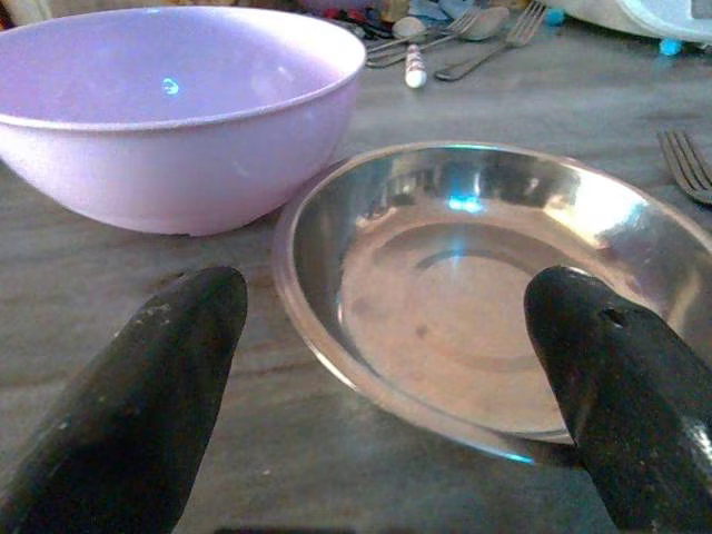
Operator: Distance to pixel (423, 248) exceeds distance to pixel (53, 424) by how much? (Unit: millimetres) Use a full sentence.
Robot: The range offset of pixel (423, 248) beyond pixel (53, 424) is 123 millimetres.
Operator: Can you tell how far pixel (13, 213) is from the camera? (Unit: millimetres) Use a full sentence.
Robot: Pixel (13, 213) is at a depth of 192 millimetres.
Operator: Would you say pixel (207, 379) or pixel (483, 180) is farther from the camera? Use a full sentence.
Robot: Given pixel (207, 379) and pixel (483, 180), the farther one from the lens is pixel (483, 180).
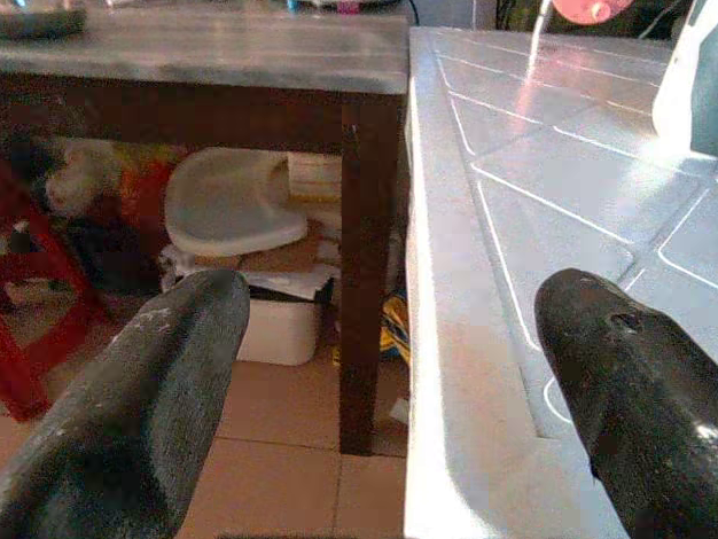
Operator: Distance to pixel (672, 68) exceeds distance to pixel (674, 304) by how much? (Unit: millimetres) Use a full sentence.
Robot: The range offset of pixel (672, 68) beyond pixel (674, 304) is 117 millimetres.
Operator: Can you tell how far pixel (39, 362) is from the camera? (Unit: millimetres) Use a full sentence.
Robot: Pixel (39, 362) is at a depth of 890 millimetres.
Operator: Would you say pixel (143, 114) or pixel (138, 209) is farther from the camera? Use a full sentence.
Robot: Given pixel (143, 114) and pixel (138, 209), the farther one from the lens is pixel (138, 209).
